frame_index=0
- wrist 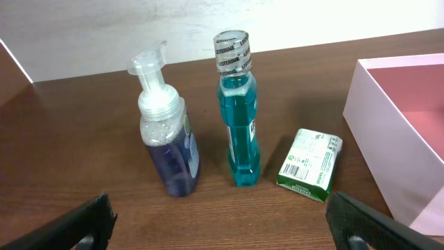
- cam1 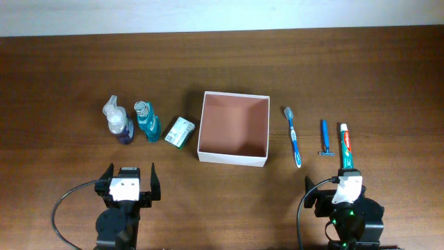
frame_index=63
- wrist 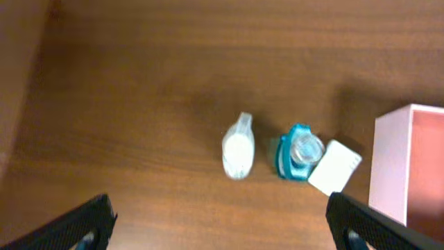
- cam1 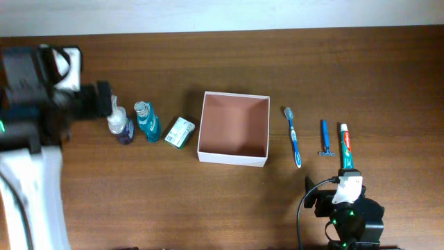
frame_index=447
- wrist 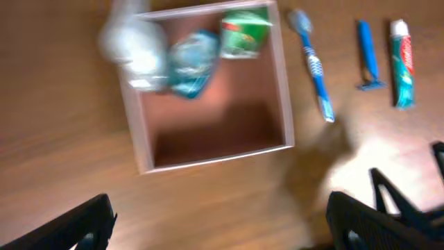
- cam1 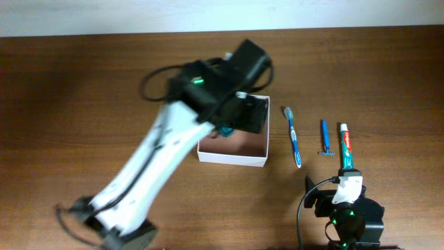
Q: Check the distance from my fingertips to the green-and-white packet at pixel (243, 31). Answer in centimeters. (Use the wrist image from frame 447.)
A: About 25.3cm.
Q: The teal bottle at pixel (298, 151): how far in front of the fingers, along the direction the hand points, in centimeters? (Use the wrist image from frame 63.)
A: About 14.7cm.
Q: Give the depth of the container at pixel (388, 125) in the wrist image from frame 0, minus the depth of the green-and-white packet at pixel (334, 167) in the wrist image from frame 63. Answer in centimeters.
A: -15.3cm.
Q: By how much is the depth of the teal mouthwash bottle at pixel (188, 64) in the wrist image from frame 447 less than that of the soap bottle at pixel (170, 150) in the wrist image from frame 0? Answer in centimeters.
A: 3.3cm.
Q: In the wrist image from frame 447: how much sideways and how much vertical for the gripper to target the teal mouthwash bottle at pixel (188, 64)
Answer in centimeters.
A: Left 2.9cm, up 3.4cm.
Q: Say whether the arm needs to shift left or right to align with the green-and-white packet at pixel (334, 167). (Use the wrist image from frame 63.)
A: Right.
